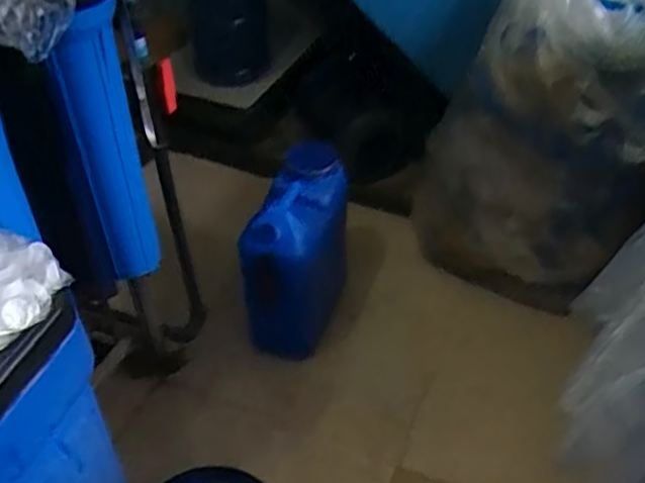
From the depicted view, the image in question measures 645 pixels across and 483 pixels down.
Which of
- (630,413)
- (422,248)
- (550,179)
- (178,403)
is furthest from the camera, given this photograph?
(422,248)

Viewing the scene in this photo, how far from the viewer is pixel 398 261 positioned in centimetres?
168.0

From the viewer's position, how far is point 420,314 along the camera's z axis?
159.8 cm

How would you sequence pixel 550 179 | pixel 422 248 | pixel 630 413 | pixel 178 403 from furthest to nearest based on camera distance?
pixel 422 248
pixel 178 403
pixel 550 179
pixel 630 413

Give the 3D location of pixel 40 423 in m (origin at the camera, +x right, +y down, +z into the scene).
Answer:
(-0.302, 0.195, 0.716)

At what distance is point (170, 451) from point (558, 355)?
93.1cm

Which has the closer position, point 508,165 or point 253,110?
point 508,165

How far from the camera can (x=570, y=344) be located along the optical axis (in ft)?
5.165

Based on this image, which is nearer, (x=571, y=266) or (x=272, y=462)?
(x=571, y=266)

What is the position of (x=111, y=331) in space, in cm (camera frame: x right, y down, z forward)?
(-45.9, 19.7, 145.7)

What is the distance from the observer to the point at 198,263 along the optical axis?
1.428 m

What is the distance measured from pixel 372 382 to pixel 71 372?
3.034 feet

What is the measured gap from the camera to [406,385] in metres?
1.573

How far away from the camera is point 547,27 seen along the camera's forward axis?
120.6 cm

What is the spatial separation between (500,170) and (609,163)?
238mm

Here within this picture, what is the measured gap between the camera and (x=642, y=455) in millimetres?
886

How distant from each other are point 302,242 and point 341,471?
58.8cm

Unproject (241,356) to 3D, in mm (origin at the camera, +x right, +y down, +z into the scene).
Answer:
(-182, 257, 1499)

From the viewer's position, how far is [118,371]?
1.478 m

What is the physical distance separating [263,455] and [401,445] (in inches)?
12.85

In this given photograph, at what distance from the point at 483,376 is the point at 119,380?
0.839 m

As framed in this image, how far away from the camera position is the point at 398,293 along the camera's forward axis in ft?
5.347

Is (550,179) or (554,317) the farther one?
(554,317)
